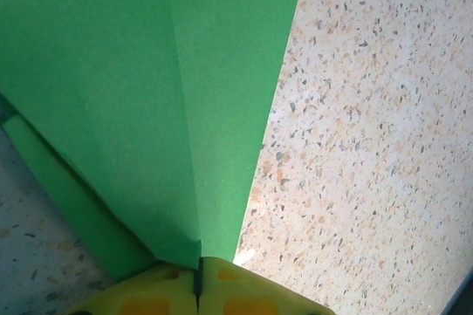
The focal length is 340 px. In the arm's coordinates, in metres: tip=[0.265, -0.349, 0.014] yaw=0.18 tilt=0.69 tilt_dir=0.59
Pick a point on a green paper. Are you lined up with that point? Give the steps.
Green paper: at (140, 74)
Going straight down, the gripper lands at: (193, 272)
Offset right in the image ≈ -0.015 m
Offset up in the image ≈ 0.053 m
Image right, in the arm's axes = (cos(yaw), sin(yaw)) = (cos(0.18), sin(0.18)) = (0.984, 0.179)
Image up, in the arm's axes = (-sin(yaw), cos(yaw)) = (-0.179, 0.984)
Move = offset right * image right + offset up * image up = -0.015 * (0.984, 0.179) + 0.053 * (-0.179, 0.984) = (-0.024, 0.049) m
Target = tip + move = (0.265, -0.349) + (-0.024, 0.049) = (0.241, -0.300) m
Length of the move = sqrt((-0.024)^2 + 0.049^2) = 0.055 m
Lined up (within 0.02 m)? 0.055 >= 0.02, so no
